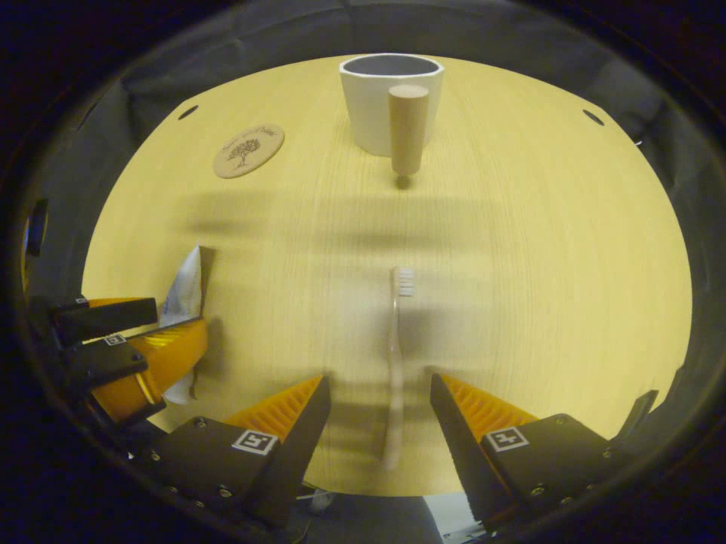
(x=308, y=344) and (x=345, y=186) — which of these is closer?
(x=308, y=344)

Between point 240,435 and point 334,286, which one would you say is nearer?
point 240,435

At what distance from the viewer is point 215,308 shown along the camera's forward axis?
0.181 metres

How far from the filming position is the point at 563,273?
15.3 cm

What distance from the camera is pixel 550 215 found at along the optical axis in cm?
16.7

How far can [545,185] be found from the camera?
17.6 cm

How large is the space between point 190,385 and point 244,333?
9.6cm

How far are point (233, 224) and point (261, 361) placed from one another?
13.9 cm

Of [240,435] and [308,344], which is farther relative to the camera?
[308,344]

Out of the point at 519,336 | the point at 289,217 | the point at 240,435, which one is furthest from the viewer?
the point at 289,217

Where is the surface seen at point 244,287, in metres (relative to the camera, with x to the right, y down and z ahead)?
(-0.097, 0.014, 0.182)

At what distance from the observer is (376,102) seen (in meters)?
0.131

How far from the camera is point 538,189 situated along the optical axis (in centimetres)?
17.5

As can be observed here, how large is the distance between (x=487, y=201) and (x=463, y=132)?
0.103 meters

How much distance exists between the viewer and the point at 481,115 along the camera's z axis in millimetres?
207

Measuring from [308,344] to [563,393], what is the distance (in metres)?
0.214

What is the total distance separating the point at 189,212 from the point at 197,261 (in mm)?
91

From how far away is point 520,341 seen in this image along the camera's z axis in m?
0.144

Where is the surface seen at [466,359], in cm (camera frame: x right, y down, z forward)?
(7.1, 6.9, 14.7)

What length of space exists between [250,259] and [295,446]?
0.161 meters

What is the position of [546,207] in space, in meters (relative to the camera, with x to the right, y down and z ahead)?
(0.167, -0.070, 0.170)

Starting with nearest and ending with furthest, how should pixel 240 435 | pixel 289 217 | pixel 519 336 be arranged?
pixel 240 435
pixel 519 336
pixel 289 217

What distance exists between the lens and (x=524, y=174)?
181 mm
